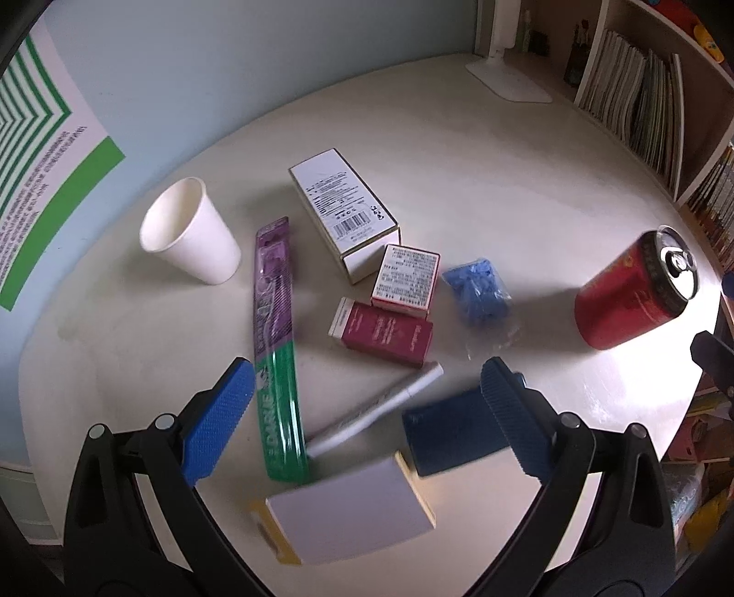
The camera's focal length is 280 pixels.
- foreground pick, the spot at pixel (531, 250) vs the spot at pixel (302, 446): the spot at pixel (302, 446)
- 3D dist the spot at pixel (410, 421) to the spot at pixel (213, 315): 18.5 cm
- deeper of the spot at pixel (428, 332) and the spot at pixel (213, 315): the spot at pixel (213, 315)
- spatial distance the spot at pixel (531, 250) to the spot at pixel (428, 332): 13.2 cm
- sensor-to-spot at pixel (410, 421) distance: 16.0 cm
- camera-to-spot at pixel (602, 244) distance: 21.6 cm
- sensor-to-spot at pixel (415, 180) distance: 26.2 cm
